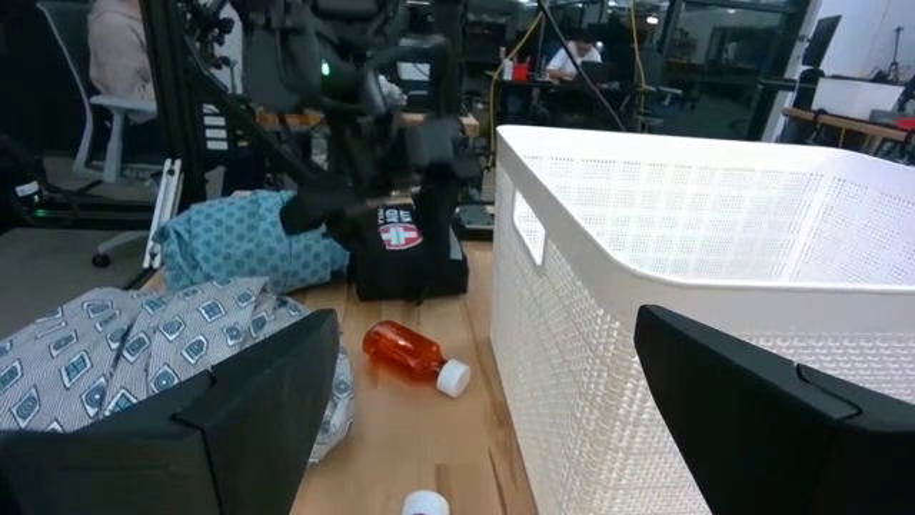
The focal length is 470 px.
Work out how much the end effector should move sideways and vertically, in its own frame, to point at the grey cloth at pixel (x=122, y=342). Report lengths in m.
left: 0.226 / down: 0.102

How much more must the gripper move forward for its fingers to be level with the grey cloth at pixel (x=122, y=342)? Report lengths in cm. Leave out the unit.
16.4

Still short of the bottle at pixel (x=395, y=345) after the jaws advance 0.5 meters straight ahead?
no

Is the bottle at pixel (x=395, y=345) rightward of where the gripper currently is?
no

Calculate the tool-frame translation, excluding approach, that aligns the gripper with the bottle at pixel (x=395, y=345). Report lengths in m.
left: 0.068 / down: 0.174

